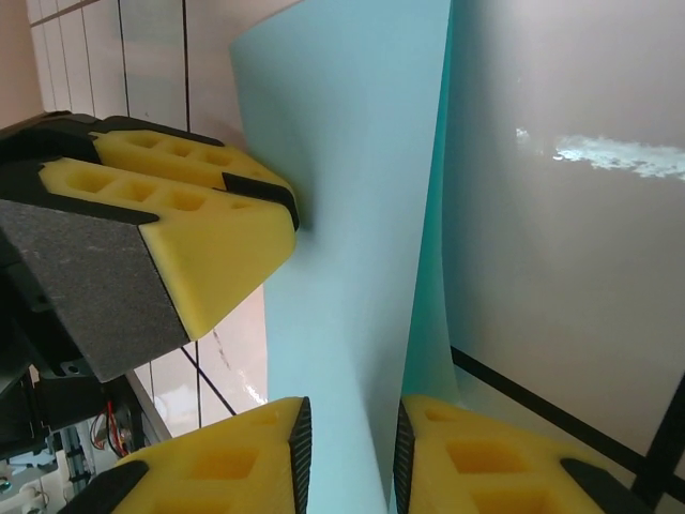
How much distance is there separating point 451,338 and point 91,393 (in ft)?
1.496

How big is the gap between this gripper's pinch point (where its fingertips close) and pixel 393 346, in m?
0.023

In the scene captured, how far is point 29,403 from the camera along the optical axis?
396 mm

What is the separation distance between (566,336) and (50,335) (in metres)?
0.135

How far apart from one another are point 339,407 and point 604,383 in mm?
81

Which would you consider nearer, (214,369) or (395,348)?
(395,348)

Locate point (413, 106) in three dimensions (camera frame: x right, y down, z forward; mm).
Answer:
(16, -35, 94)

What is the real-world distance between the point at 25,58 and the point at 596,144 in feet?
2.338

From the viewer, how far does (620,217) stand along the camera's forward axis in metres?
0.068

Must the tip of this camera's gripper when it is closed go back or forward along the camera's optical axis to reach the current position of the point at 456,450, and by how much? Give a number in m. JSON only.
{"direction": "back", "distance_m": 0.023}

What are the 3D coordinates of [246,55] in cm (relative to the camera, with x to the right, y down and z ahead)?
(-3.3, -7.1, 14.5)

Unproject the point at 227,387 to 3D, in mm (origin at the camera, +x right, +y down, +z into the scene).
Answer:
(-58, 64, 215)

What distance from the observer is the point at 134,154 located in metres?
0.125

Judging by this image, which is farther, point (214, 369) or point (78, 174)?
point (214, 369)

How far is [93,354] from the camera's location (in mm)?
110

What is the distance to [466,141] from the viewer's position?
0.087 metres

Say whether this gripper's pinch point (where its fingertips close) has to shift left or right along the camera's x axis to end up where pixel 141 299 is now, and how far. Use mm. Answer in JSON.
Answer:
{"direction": "left", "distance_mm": 50}

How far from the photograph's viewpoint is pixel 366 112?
0.106m

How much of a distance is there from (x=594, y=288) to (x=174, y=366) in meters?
0.269

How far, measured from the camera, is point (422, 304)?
0.334 ft

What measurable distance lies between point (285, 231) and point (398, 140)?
0.040 meters

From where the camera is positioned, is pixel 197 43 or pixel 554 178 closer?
pixel 554 178

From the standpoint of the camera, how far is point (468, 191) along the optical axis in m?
0.088

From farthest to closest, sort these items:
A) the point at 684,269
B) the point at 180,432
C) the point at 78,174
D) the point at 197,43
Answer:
the point at 180,432 → the point at 197,43 → the point at 78,174 → the point at 684,269

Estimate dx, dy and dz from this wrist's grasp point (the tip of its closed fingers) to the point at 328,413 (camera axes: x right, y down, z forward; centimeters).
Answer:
(-0.7, 1.6, 4.8)

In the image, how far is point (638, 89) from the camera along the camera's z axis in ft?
0.207

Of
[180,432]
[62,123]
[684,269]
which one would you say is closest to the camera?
[684,269]
